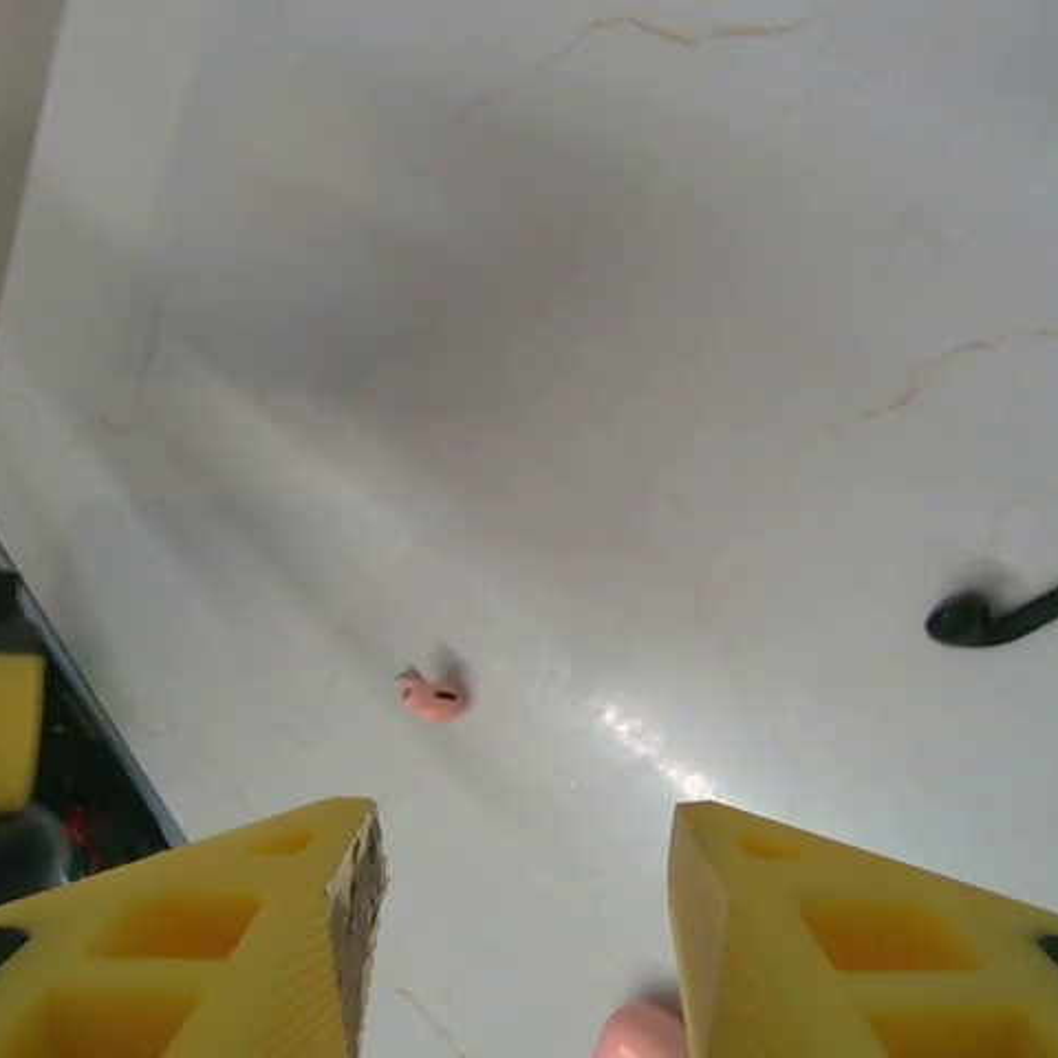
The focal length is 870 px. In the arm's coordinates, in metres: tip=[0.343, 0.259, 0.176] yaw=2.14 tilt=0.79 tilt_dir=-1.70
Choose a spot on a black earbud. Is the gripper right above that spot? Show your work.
Black earbud: at (962, 622)
Going straight down, the gripper lands at: (908, 666)
Gap right in the image ≈ 0.013 m
Gap up in the image ≈ 0.013 m
Image right, in the arm's axes = (cos(yaw), sin(yaw)) = (cos(2.14), sin(2.14)) = (-0.539, 0.842)
Image up, in the arm's axes = (-sin(yaw), cos(yaw)) = (-0.842, -0.539)
Move = gap right × image right + gap up × image up = 0.013 × (-0.539, 0.842) + 0.013 × (-0.842, -0.539) = (-0.018, 0.004) m
New position = tip + move = (0.343, 0.259) + (-0.018, 0.004) = (0.325, 0.263) m
Distance to move = √((-0.018)² + 0.004²) = 0.018 m
Lined up (within 0.02 m)? 0.018 < 0.02, so yes
